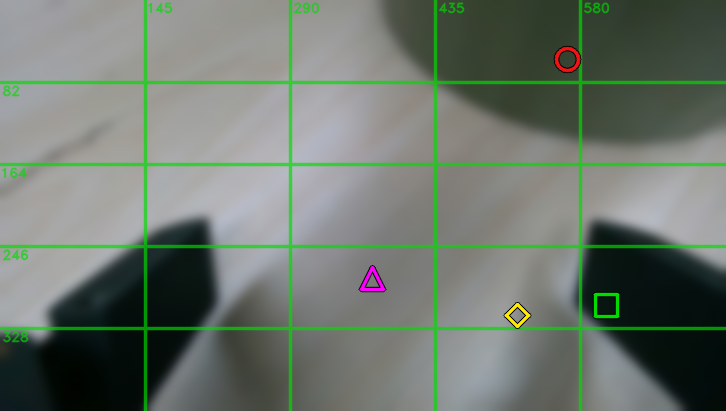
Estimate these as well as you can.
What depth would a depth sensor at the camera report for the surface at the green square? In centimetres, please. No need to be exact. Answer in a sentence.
It's 8 centimetres away.

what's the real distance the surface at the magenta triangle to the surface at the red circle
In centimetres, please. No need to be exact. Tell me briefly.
About 8 centimetres apart.

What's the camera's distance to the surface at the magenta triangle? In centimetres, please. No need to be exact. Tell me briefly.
Maybe 10 centimetres.

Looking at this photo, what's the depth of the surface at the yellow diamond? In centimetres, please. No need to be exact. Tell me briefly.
Looks like 10 centimetres.

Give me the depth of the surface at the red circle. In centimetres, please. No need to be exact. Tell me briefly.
Roughly 10 centimetres.

